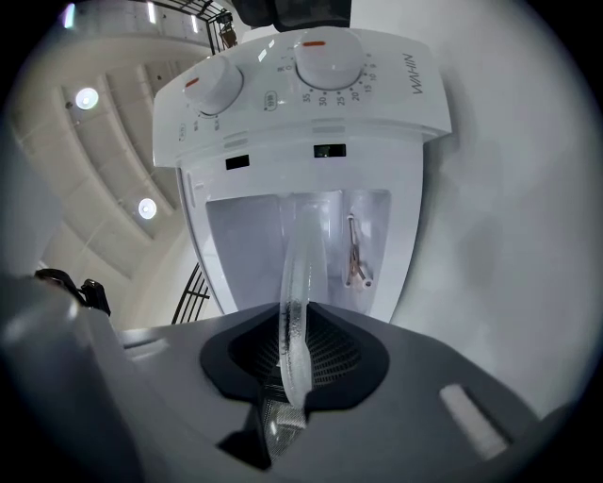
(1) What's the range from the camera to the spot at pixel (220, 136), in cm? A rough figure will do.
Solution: 8 centimeters
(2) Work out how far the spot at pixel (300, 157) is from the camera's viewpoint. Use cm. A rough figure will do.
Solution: 10 centimeters
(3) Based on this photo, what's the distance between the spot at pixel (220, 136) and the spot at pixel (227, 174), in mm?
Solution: 40 millimeters
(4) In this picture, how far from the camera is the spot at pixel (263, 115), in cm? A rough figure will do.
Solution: 7 centimeters
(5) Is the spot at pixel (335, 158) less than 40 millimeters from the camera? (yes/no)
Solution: no
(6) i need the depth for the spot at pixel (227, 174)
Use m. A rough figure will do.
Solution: 0.11 meters
